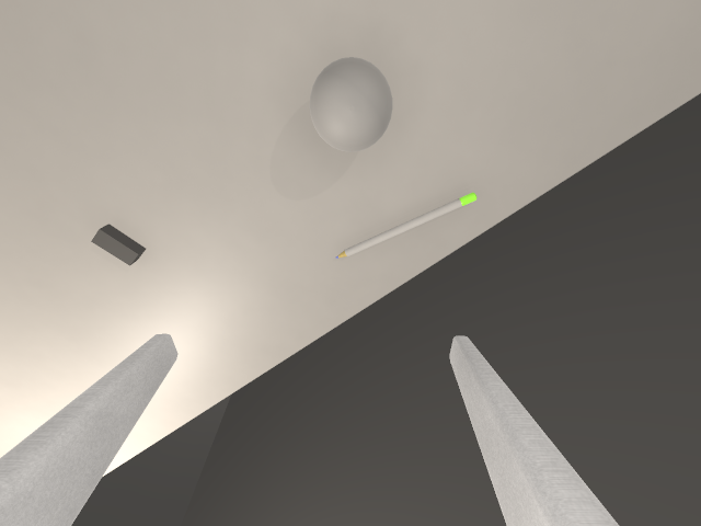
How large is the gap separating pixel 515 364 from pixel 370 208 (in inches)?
17.90

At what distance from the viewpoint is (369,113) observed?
165 mm

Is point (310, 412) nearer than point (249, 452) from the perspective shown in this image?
Yes

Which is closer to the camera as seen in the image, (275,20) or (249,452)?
(275,20)

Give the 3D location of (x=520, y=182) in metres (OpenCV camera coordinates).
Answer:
(0.142, -0.067, 0.238)

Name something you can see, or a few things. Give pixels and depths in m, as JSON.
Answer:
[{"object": "block", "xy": [118, 244], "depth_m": 0.247}, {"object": "pen", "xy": [410, 225], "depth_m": 0.247}, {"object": "ball", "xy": [351, 104], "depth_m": 0.161}]

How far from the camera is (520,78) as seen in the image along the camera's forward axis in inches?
7.93

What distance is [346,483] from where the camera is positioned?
1.871ft

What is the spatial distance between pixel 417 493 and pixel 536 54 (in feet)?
1.961

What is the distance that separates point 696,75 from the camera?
20.2 cm

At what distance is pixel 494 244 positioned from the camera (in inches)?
30.40

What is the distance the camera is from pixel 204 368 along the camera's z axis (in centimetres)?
34.0

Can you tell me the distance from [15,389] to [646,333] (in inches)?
33.88

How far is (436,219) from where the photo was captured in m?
0.253

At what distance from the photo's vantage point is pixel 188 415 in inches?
15.14

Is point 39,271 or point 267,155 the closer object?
point 267,155

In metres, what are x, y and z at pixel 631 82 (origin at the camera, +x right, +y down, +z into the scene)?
(0.201, -0.129, 0.204)

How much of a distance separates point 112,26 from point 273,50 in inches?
4.04
